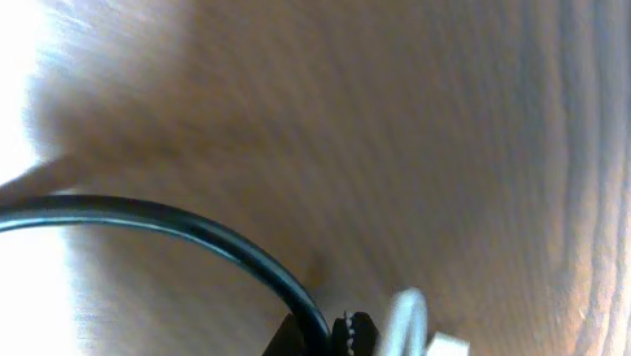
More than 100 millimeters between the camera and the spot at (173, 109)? No.
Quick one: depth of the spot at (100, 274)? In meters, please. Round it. The camera is 0.08 meters from the spot at (100, 274).
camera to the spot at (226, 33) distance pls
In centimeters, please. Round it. Roughly 7 centimeters from the viewpoint.
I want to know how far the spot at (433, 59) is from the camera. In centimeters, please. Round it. Approximately 8 centimeters.
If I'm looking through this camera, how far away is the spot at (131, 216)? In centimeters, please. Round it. Depth: 7 centimeters.
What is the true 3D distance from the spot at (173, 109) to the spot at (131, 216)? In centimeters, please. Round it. Around 2 centimeters.
